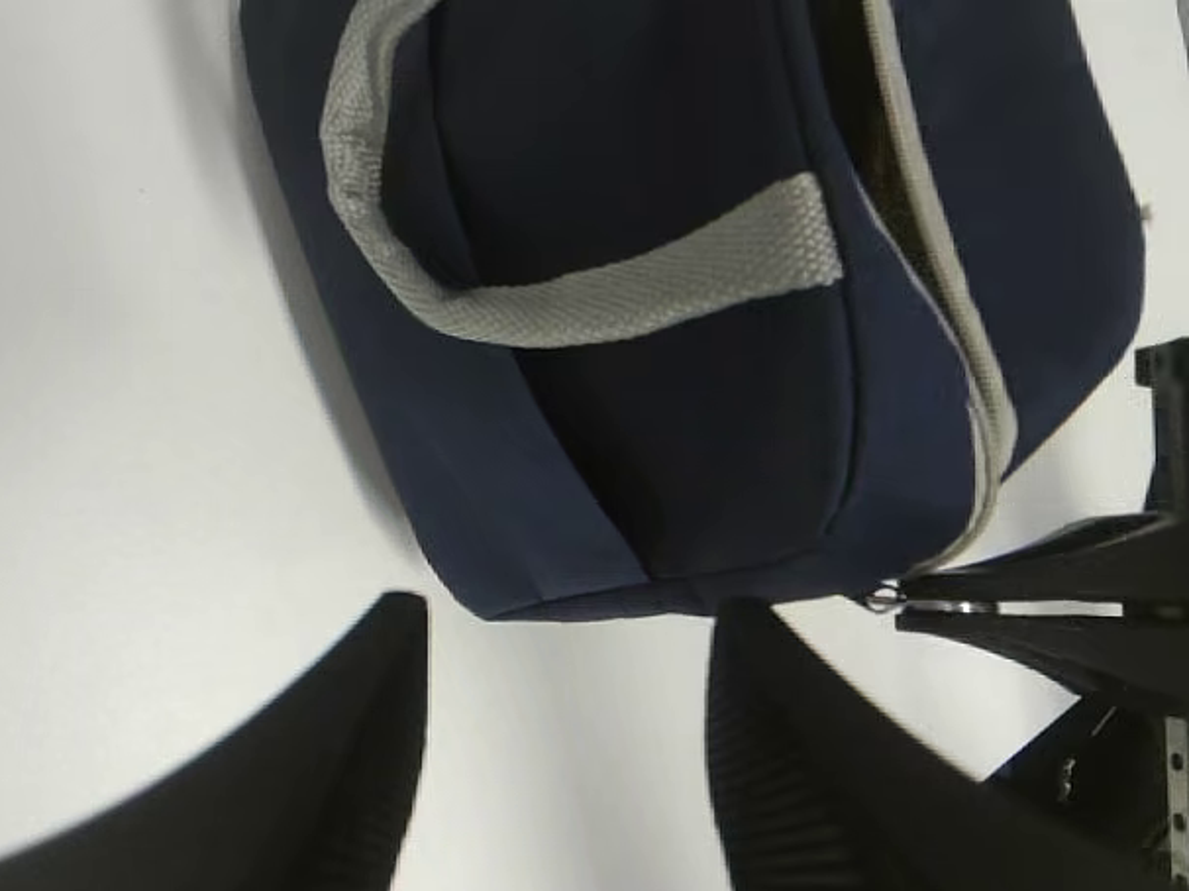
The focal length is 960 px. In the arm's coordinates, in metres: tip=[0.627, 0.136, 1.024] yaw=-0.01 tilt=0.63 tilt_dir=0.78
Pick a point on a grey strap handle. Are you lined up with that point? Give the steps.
Grey strap handle: at (711, 273)
Spot straight below the gripper: (257, 570)
Gap right in the picture ≈ 0.045 m
Gap up in the picture ≈ 0.066 m
Picture right, in the arm's axes = (cos(yaw), sin(yaw)) = (cos(-0.01), sin(-0.01)) = (1.000, -0.010)
Picture up, in the arm's axes = (-sin(yaw), cos(yaw)) = (0.010, 1.000)
Move = gap right · picture right + gap up · picture up = 0.045 · (1.000, -0.010) + 0.066 · (0.010, 1.000) = (0.046, 0.066) m
Goal = tip + move = (0.627, 0.136) + (0.046, 0.066) = (0.673, 0.202) m
Length of the move = √(0.046² + 0.066²) = 0.080 m
Lined up (within 0.02 m)? 0.080 ≥ 0.02, so no
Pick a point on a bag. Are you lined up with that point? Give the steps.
Bag: at (689, 393)
Spot straight below the gripper: (257, 570)
Gap right in the picture ≈ 0.056 m
Gap up in the picture ≈ 0.047 m
Picture right, in the arm's axes = (cos(yaw), sin(yaw)) = (cos(-0.01), sin(-0.01)) = (1.000, -0.010)
Picture up, in the arm's axes = (-sin(yaw), cos(yaw)) = (0.010, 1.000)
Move = gap right · picture right + gap up · picture up = 0.056 · (1.000, -0.010) + 0.047 · (0.010, 1.000) = (0.056, 0.046) m
Goal = tip + move = (0.627, 0.136) + (0.056, 0.046) = (0.683, 0.182) m
Length of the move = √(0.056² + 0.046²) = 0.072 m
Lined up (within 0.02 m)? 0.072 ≥ 0.02, so no
